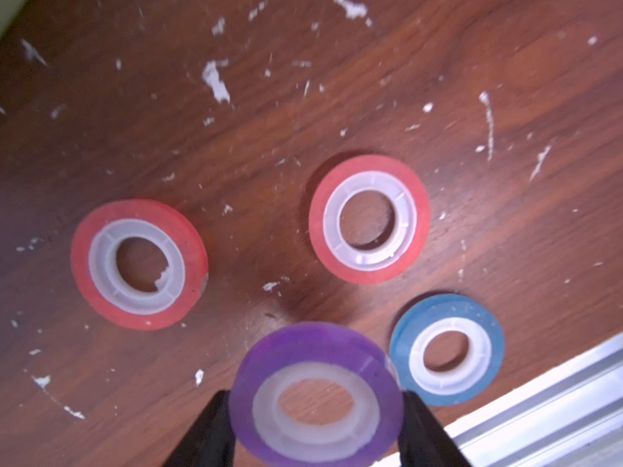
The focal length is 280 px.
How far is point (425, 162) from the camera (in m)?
0.122
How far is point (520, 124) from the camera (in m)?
0.121
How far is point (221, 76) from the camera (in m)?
0.110
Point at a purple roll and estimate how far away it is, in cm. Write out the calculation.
Location: (311, 350)
Edge pixels: (230, 394), (401, 394)
Size in the image = 401 - 230 = 171 px
Physical size ~ 4.9 cm
Depth = focal length * physical size / size in the image = 280 * 4.9 / 171 = 8.0 cm
